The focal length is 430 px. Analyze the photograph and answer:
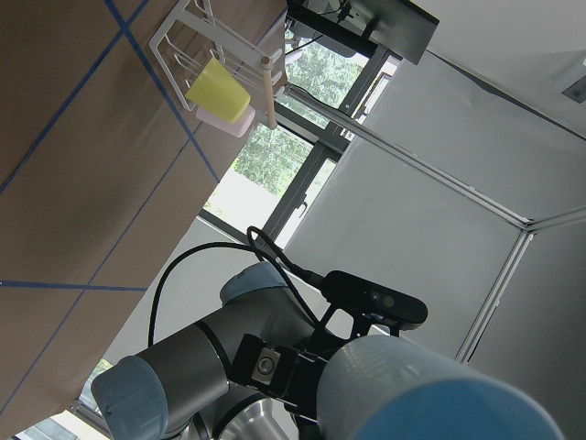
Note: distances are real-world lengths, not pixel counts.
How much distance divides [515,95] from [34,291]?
291.8 cm

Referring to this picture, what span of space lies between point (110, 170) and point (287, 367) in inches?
22.92

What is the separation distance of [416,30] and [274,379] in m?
0.95

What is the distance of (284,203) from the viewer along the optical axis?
2.78 meters

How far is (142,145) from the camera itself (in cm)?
78.9

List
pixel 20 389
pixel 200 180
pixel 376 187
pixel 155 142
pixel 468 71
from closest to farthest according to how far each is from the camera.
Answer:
pixel 155 142, pixel 20 389, pixel 200 180, pixel 376 187, pixel 468 71

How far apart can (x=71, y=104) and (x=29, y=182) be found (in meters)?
0.12

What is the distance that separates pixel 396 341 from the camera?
201mm

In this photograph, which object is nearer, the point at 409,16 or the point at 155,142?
the point at 155,142

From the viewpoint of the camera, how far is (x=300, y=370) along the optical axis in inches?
10.98

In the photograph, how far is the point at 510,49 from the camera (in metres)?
2.43

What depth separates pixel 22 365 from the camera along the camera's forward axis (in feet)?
2.74

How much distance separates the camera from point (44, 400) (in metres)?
1.03

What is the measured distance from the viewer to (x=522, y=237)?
1314mm

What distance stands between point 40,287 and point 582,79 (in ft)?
8.58

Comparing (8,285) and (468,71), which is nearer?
(8,285)

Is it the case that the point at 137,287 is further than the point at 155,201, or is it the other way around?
the point at 137,287

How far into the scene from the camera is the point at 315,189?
2.81 meters

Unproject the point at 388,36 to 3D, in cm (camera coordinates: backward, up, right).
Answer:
(-116.0, 50.7, 25.9)

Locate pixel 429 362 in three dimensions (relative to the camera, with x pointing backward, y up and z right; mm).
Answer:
(-153, -50, 49)

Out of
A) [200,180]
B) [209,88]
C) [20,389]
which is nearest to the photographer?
[209,88]

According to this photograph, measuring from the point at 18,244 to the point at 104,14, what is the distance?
348mm

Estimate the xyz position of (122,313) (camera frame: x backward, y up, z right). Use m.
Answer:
(-1.202, -0.255, -0.483)
